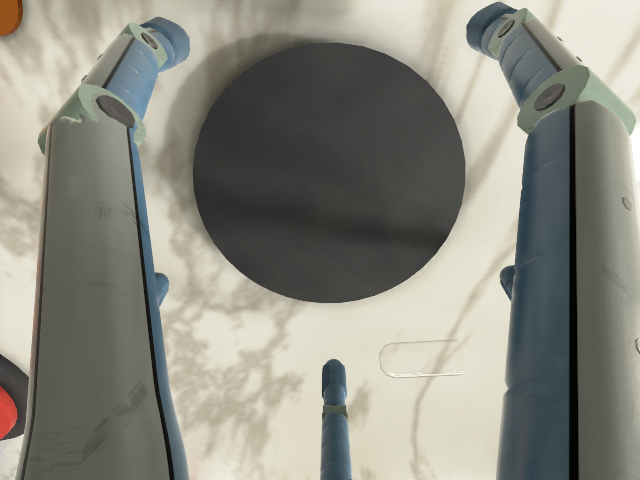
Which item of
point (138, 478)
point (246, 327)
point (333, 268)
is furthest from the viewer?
point (246, 327)

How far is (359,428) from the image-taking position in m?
0.330

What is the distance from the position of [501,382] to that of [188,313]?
0.266 meters

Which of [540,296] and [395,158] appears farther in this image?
[395,158]

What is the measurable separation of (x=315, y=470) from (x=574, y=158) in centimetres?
40.6

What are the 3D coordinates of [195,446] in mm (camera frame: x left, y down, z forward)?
(126, 208, 350)

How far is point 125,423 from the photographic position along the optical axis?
0.123 feet

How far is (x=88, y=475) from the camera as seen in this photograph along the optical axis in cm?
3.3

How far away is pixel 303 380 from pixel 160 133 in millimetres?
222

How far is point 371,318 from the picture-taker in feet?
0.871

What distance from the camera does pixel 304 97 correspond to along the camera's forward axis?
0.168 m

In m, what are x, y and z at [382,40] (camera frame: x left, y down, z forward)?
(-0.032, -0.102, 0.178)

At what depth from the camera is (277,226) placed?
7.86 inches

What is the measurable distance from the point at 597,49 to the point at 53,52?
0.931 feet

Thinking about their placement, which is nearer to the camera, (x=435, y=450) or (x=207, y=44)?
(x=207, y=44)

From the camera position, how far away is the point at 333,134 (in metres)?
0.175

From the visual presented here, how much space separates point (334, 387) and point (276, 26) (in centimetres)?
19.6

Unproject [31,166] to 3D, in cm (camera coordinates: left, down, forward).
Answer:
(17.8, -4.5, 21.4)

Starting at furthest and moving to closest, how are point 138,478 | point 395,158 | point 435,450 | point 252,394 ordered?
point 435,450
point 252,394
point 395,158
point 138,478

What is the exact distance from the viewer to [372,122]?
172 mm

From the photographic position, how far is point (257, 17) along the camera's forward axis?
0.175 meters

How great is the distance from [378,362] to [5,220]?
0.948 feet
